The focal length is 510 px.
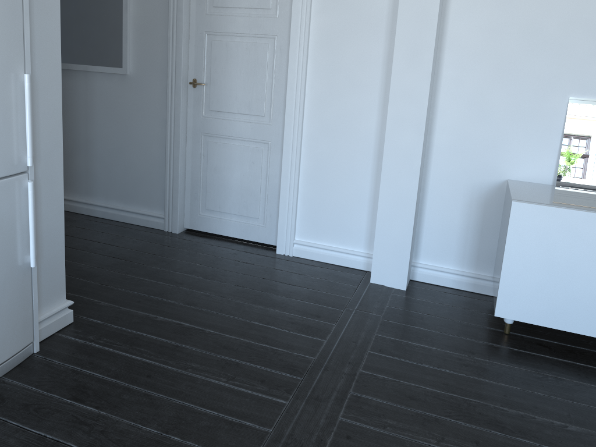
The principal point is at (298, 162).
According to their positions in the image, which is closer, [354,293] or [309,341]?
[309,341]

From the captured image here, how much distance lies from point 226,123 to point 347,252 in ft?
4.08

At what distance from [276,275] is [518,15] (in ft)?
6.86

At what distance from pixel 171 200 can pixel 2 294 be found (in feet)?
6.05

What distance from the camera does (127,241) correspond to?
3.63m

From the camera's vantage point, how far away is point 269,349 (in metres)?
2.40

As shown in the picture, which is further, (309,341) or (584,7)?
(584,7)

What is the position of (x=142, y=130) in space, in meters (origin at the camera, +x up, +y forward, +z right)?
(0.24, 3.84, -1.17)

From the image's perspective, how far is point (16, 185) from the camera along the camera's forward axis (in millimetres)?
2018

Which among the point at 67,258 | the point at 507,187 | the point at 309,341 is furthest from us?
the point at 67,258

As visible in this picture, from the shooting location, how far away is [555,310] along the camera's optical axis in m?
2.52

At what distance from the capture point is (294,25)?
329 centimetres

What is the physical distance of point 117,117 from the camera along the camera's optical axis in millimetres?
3900

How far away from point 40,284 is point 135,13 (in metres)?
2.14

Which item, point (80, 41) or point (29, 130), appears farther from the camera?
point (80, 41)

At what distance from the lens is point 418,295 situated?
10.1ft

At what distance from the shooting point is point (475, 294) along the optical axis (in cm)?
315

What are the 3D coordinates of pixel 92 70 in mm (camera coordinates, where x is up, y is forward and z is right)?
(698, 3876, -1556)

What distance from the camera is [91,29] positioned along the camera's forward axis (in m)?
3.83

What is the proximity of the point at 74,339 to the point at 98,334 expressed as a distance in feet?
0.35

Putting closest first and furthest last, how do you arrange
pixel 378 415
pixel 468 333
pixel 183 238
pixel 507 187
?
pixel 378 415
pixel 468 333
pixel 507 187
pixel 183 238

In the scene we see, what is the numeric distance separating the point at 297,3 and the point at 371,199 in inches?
52.7

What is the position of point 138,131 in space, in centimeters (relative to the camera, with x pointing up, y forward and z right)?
(23, 386, -120)
